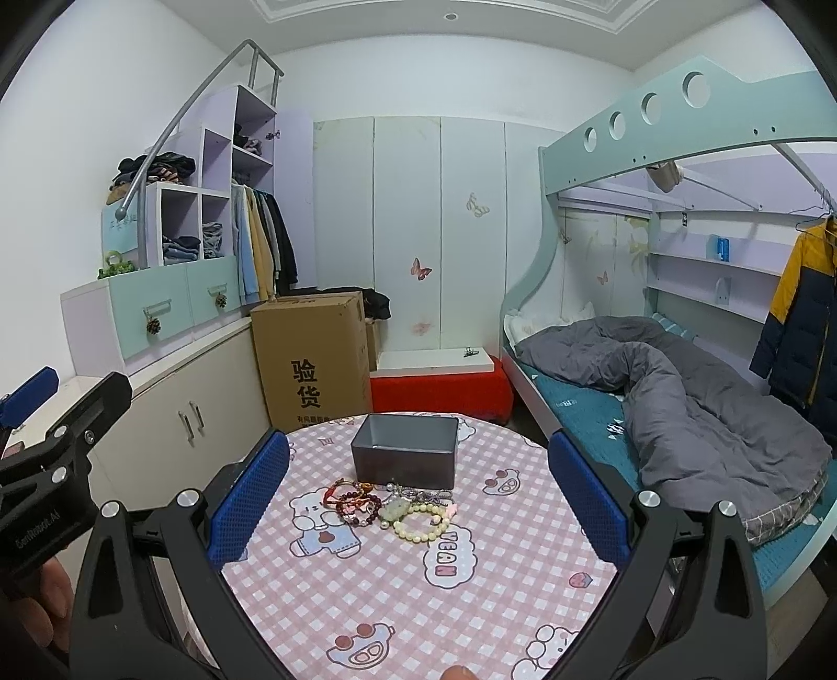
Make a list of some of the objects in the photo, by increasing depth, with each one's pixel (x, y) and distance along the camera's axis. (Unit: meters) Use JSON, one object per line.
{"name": "beaded bracelet", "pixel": [442, 516], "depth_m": 0.363}
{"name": "beaded bracelet", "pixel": [349, 503], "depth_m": 0.393}
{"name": "dark gray rectangular box", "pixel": [418, 452], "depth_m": 0.408}
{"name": "folded clothes", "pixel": [171, 252], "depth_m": 0.845}
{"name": "white cabinet", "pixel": [207, 414], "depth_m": 0.907}
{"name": "folded clothes", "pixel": [184, 242], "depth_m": 0.942}
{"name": "folded clothes", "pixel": [212, 231], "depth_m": 1.148}
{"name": "cardboard box", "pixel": [311, 351], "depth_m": 1.256}
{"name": "cardboard box", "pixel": [372, 332], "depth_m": 1.658}
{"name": "white pillow", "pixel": [518, 326], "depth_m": 1.838}

